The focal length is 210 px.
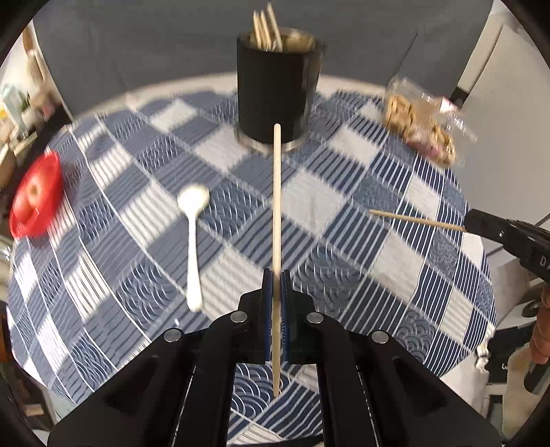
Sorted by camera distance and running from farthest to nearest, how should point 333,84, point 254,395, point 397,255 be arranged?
point 333,84, point 397,255, point 254,395

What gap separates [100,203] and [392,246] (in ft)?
1.394

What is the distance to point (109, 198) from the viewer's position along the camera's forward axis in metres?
0.246

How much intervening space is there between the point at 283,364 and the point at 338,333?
155 mm

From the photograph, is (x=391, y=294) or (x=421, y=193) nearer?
(x=391, y=294)

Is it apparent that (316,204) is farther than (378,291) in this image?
Yes

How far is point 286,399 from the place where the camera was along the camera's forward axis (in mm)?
166

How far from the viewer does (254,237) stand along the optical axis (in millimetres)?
240

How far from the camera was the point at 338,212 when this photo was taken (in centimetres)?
26.3

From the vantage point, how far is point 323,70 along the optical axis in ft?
1.303

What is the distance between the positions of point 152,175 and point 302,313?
0.285 metres

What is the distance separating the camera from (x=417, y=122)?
33.1 centimetres

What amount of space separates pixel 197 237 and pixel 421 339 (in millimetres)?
313

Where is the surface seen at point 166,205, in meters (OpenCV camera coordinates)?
(-0.140, -0.024, 0.249)

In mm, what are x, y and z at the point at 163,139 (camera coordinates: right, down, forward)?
(-185, -142, 299)

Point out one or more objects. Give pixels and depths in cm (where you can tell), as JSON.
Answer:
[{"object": "red dish", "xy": [50, 186]}, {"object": "wooden chopstick", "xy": [276, 213]}, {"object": "white spoon", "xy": [192, 240], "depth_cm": 23.0}, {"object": "black cup", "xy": [276, 93], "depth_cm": 20.4}, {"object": "checked tablecloth", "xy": [343, 193], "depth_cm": 27.6}]

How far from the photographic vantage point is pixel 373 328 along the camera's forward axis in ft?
0.667

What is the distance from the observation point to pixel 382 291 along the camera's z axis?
0.223m
